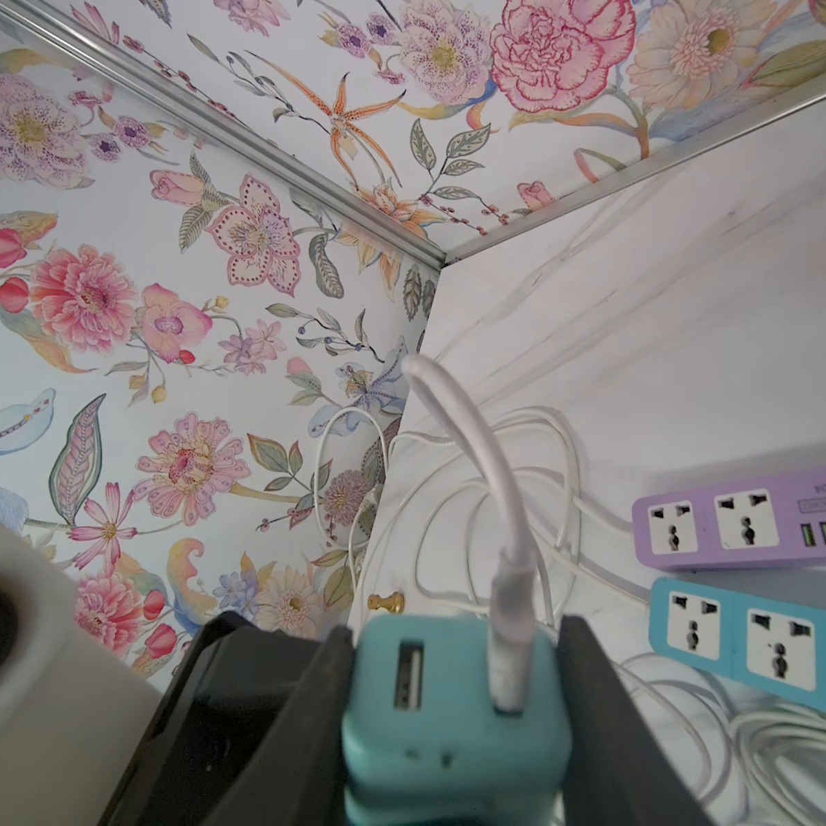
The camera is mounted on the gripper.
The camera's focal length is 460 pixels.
Suppose the purple power strip near 780,516 gets nudged to the left in the picture; would it end up more centred?
=> yes
Which appears later when sweeping across the photo from left to right, the purple power strip near 780,516 or the teal USB charger near 452,723?
=> the purple power strip
If the blue power strip near 814,665 got shoved away from the teal USB charger near 452,723, would it move to the right from the camera's view?
=> yes
If the camera's view of one object were obstructed by the other after lining them up, which would be getting obstructed, the blue power strip near 814,665 or the teal USB charger near 452,723?
=> the blue power strip
If the two were slid sideways, each keeping its distance from the camera, until they overlapped in the picture, which of the blue power strip near 814,665 or the teal USB charger near 452,723 would be on top?
=> the teal USB charger
